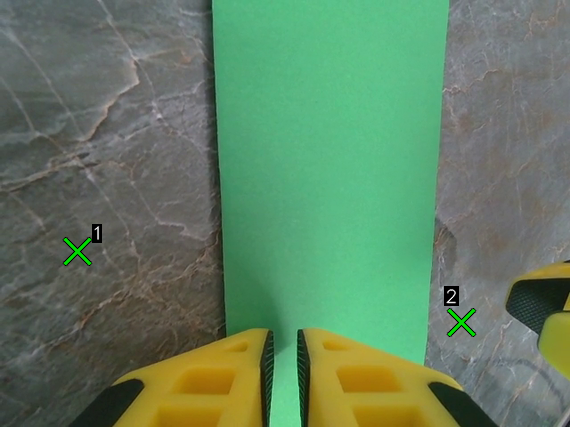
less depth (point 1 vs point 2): Point 1
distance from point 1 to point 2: 17.0cm
